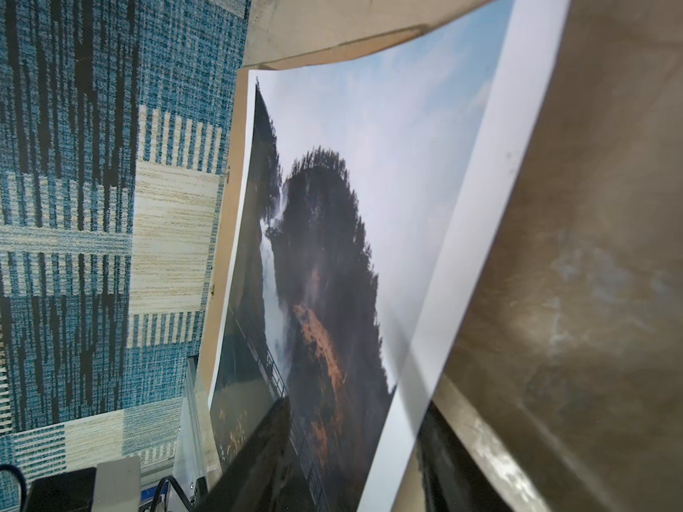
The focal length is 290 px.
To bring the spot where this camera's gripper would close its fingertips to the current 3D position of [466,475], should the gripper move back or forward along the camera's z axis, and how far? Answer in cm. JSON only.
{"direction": "back", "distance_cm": 3.2}

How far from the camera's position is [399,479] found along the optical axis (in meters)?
0.125

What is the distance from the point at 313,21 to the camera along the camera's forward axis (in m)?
0.196

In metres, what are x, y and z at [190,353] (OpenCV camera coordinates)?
(-0.310, 0.189, 0.608)

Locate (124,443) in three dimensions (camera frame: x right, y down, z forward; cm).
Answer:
(-45.6, 36.9, 62.6)

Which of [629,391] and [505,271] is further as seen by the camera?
[505,271]

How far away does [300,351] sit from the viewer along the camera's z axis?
0.197 meters

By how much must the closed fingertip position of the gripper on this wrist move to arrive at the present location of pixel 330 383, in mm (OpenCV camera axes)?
(-9, 19, 73)

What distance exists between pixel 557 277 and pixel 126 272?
1.871 ft

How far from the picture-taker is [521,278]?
0.285 ft

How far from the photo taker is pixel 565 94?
78 mm

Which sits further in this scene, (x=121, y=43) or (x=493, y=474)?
(x=121, y=43)

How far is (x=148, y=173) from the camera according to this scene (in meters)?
0.431

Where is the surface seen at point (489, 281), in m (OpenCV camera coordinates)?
(0.050, 0.008, 0.095)

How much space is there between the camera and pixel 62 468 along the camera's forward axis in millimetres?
577

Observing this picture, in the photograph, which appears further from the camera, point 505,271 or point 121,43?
point 121,43

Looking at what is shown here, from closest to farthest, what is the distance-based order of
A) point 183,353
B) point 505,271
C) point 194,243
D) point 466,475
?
point 466,475 < point 505,271 < point 194,243 < point 183,353

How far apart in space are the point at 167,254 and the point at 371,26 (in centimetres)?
47.7

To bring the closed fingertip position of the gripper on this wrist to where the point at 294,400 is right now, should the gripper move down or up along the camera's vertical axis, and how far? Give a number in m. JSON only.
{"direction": "down", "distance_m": 0.045}

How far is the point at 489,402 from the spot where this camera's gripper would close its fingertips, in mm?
47

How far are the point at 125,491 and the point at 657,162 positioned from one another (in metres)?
0.249

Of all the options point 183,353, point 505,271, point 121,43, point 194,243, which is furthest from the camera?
point 183,353

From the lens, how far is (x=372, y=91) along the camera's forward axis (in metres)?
0.137

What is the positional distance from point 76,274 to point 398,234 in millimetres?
533

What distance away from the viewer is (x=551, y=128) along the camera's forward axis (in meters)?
0.080

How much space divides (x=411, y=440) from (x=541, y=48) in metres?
0.137

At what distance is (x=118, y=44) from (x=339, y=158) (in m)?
0.384
